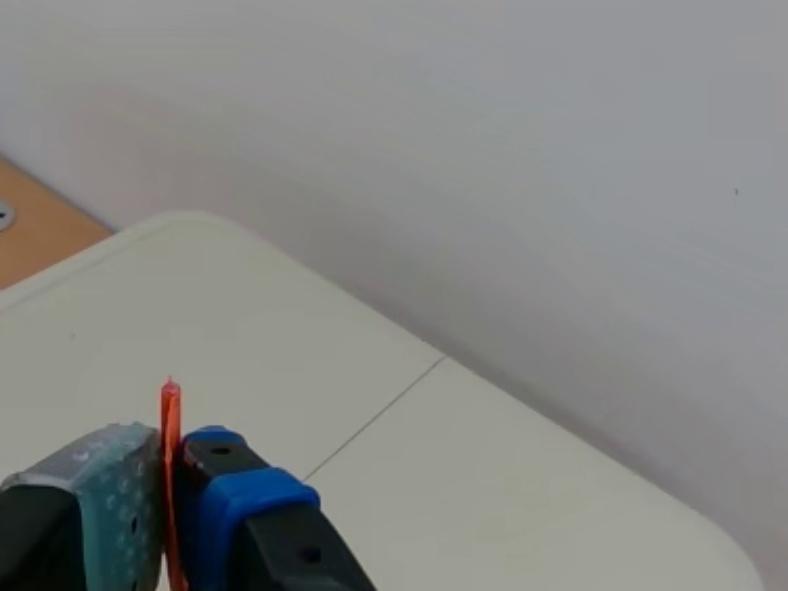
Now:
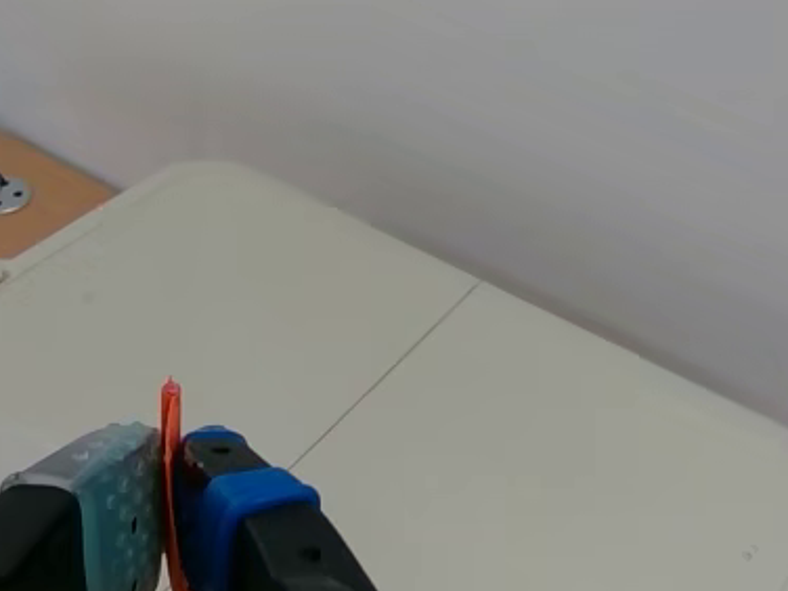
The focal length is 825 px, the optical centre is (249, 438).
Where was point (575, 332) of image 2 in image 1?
[528, 413]
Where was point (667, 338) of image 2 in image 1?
[609, 422]
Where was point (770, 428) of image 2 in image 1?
[695, 519]
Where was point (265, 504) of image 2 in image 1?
on the gripper
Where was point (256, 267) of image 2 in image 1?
[237, 322]
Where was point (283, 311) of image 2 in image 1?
[260, 367]
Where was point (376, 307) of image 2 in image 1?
[346, 371]
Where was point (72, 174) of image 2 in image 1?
[55, 202]
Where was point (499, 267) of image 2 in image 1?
[461, 340]
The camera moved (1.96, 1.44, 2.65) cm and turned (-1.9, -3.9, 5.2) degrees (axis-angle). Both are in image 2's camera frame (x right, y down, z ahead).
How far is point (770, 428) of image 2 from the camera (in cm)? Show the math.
Same point in image 1: (695, 519)
Lens distortion: too large to triangulate
Depth by eye ≈ 50.5 cm
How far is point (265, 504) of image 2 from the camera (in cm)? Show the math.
Same point in image 1: it moves with the camera, so can't triangulate
Depth by eye ≈ 10.1 cm
